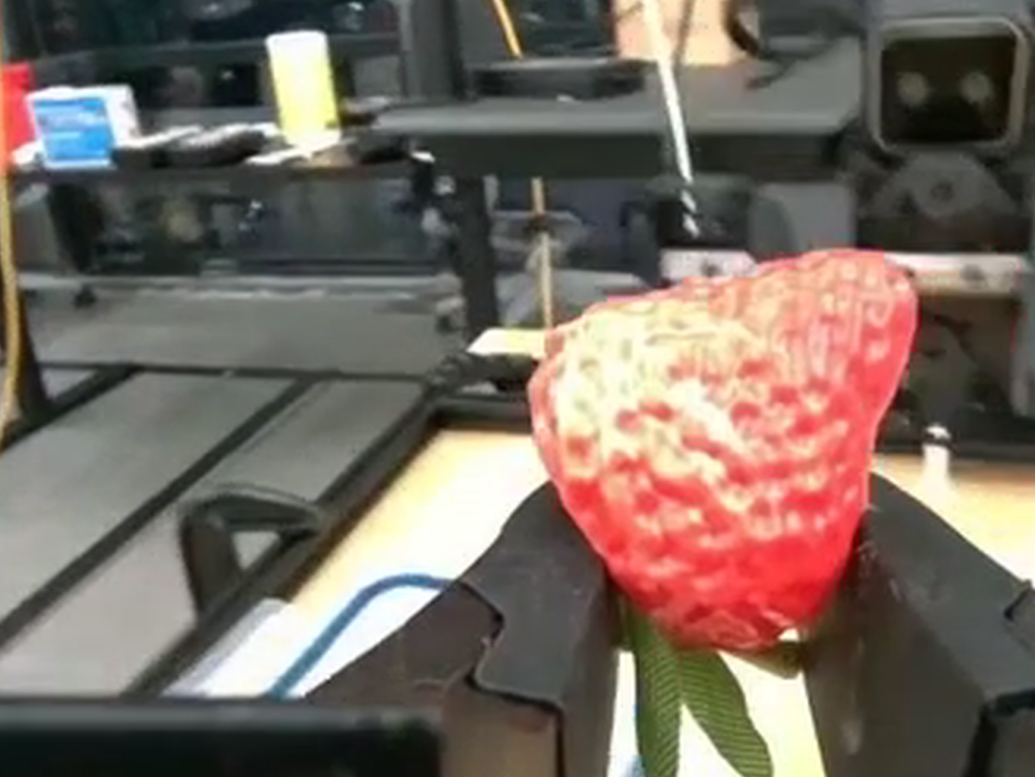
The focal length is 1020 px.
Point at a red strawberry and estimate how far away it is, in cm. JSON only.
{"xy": [715, 382], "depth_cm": 7.5}
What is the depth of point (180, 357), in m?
3.22
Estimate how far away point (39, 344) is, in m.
3.38
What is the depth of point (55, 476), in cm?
251.4
